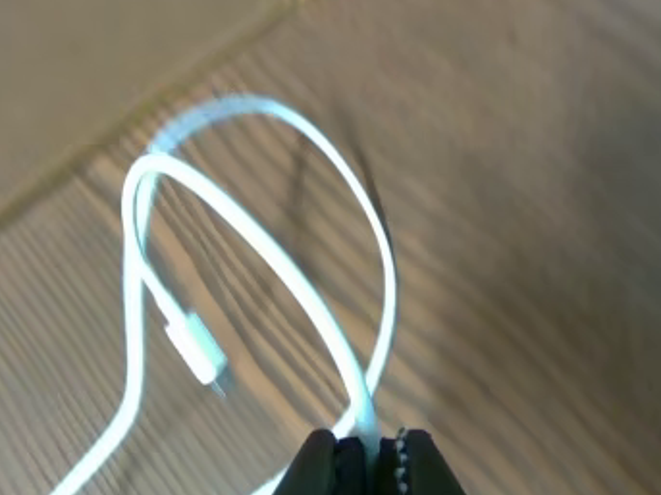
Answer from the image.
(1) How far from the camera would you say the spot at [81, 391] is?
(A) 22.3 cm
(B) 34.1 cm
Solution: A
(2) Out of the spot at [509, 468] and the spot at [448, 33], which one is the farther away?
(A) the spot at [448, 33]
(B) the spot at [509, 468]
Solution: A
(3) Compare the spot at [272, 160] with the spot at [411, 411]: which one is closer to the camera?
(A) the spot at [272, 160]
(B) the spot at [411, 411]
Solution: B
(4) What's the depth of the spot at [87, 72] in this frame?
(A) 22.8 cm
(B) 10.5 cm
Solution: A
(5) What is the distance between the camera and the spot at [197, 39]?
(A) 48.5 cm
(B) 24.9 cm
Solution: B
